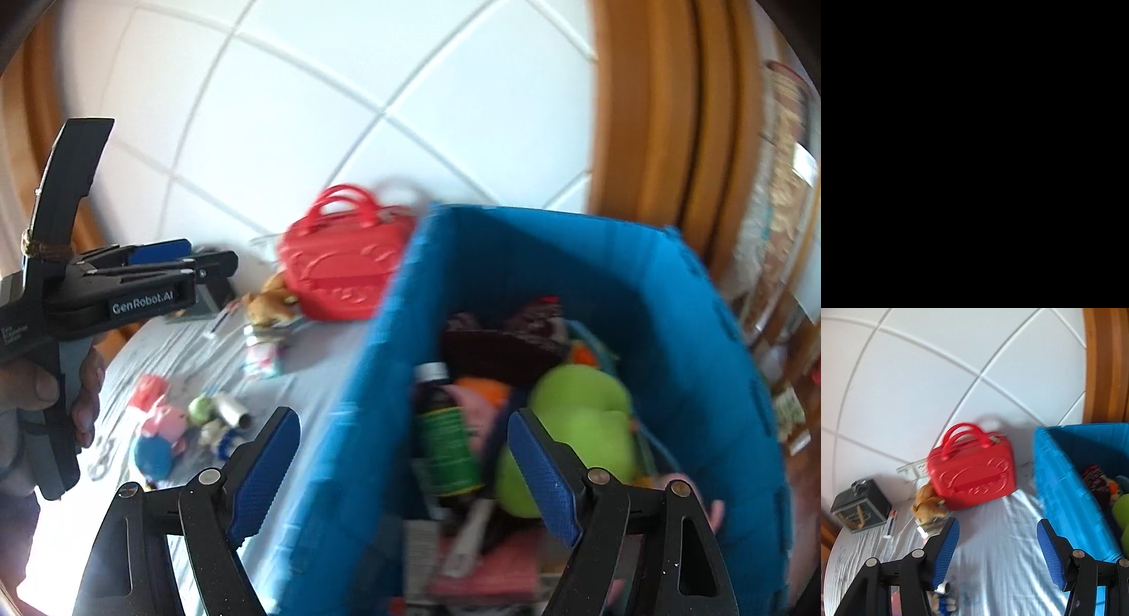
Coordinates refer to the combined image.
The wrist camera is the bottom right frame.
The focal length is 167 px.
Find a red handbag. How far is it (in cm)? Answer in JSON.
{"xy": [973, 474], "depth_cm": 53.0}
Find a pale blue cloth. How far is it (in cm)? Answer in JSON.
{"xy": [997, 580], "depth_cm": 42.5}
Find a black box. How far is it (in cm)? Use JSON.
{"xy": [861, 507], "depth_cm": 51.1}
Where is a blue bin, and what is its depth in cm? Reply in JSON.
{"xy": [1065, 485], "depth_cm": 28.8}
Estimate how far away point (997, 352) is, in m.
0.447
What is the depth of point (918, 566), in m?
0.066
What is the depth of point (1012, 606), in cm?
35.9
